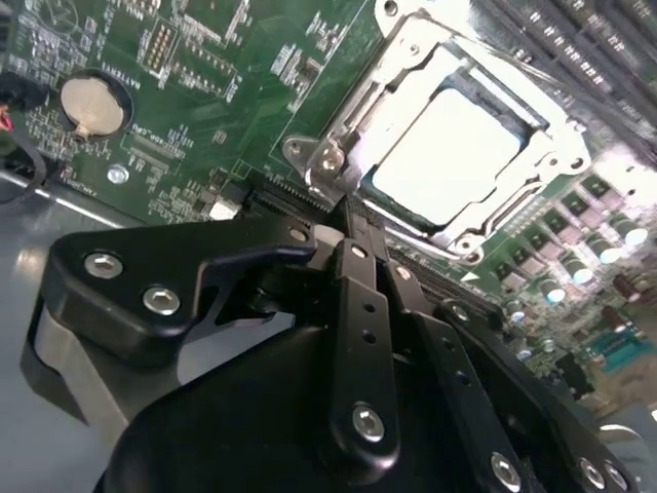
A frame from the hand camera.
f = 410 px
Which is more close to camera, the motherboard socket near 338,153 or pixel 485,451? pixel 485,451
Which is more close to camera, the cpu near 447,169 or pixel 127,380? pixel 127,380
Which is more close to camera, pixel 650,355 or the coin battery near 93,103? the coin battery near 93,103
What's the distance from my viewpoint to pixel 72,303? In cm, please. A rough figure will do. approx. 7 centimetres
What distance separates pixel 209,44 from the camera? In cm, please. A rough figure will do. approx. 13 centimetres
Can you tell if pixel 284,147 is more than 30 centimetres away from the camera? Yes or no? no
